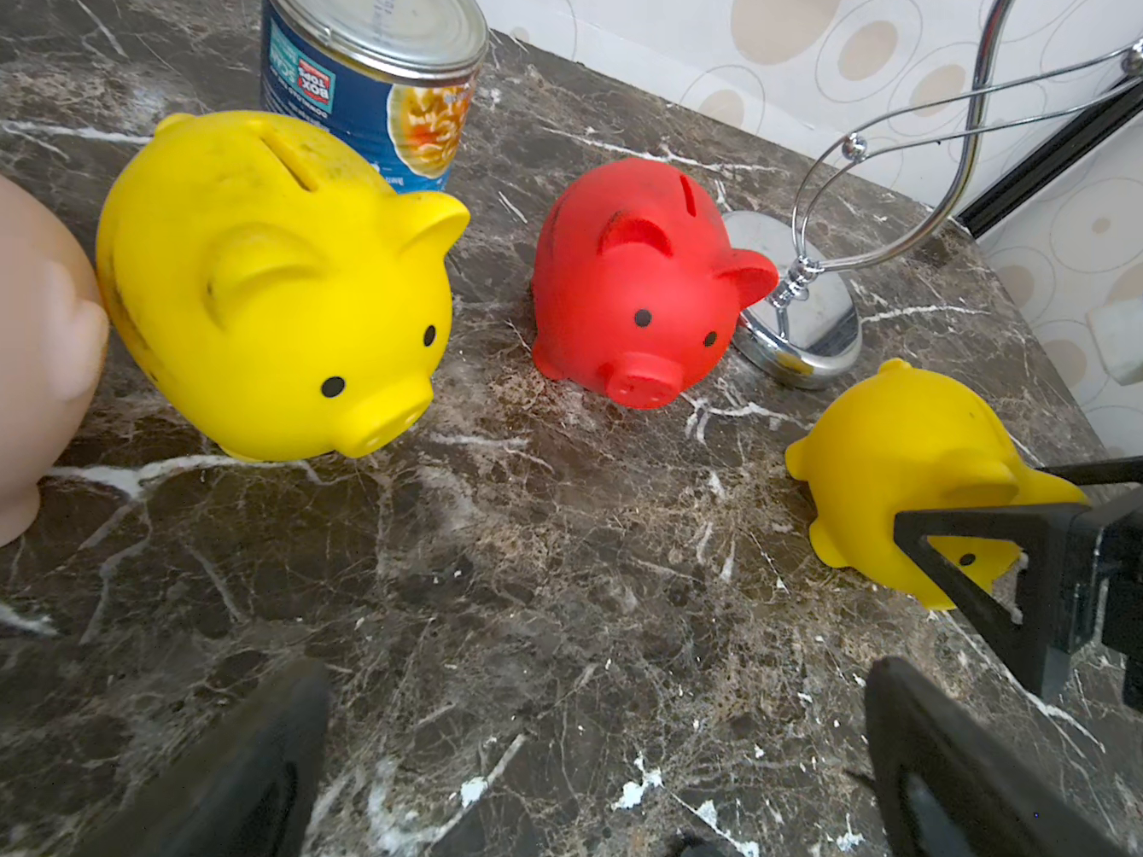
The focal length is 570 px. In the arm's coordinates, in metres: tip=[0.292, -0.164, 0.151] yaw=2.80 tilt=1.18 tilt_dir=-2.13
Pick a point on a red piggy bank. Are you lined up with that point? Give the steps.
Red piggy bank: pixel (641, 280)
Going straight down, the gripper lands at: (407, 768)
Offset right in the picture ≈ 0.048 m
Offset up in the picture ≈ 0.157 m
Picture right, in the arm's axes = (cos(yaw), sin(yaw)) = (cos(2.80), sin(2.80)) = (-0.942, 0.335)
Picture up, in the arm's axes = (-sin(yaw), cos(yaw)) = (-0.335, -0.942)
Move = offset right × picture right + offset up × picture up = 0.048 × (-0.942, 0.335) + 0.157 × (-0.335, -0.942) = (-0.098, -0.132) m
New position = tip + move = (0.292, -0.164) + (-0.098, -0.132) = (0.194, -0.296) m
Distance to move = √((-0.098)² + (-0.132)²) = 0.164 m
Lined up (within 0.02 m)? 0.164 ≥ 0.02, so no
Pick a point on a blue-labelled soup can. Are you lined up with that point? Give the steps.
Blue-labelled soup can: pixel (374, 24)
Going straight down, the gripper lands at: (407, 768)
Offset right in the picture ≈ -0.077 m
Offset up in the picture ≈ 0.209 m
Picture right, in the arm's axes = (cos(yaw), sin(yaw)) = (cos(2.80), sin(2.80)) = (-0.942, 0.335)
Picture up, in the arm's axes = (-sin(yaw), cos(yaw)) = (-0.335, -0.942)
Move = offset right × picture right + offset up × picture up = -0.077 × (-0.942, 0.335) + 0.209 × (-0.335, -0.942) = (0.003, -0.223) m
New position = tip + move = (0.292, -0.164) + (0.003, -0.223) = (0.295, -0.387) m
Distance to move = √(0.003² + (-0.223)²) = 0.223 m
Lined up (within 0.02 m)? 0.223 ≥ 0.02, so no
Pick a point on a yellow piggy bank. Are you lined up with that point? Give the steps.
Yellow piggy bank: pixel (271, 266)
Going straight down, the gripper lands at: (407, 768)
Offset right in the picture ≈ -0.075 m
Offset up in the picture ≈ 0.092 m
Picture right, in the arm's axes = (cos(yaw), sin(yaw)) = (cos(2.80), sin(2.80)) = (-0.942, 0.335)
Picture up, in the arm's axes = (-sin(yaw), cos(yaw)) = (-0.335, -0.942)
Move = offset right × picture right + offset up × picture up = -0.075 × (-0.942, 0.335) + 0.092 × (-0.335, -0.942) = (0.040, -0.112) m
New position = tip + move = (0.292, -0.164) + (0.040, -0.112) = (0.332, -0.276) m
Distance to move = √(0.040² + (-0.112)²) = 0.119 m
Lined up (within 0.02 m)? 0.119 ≥ 0.02, so no
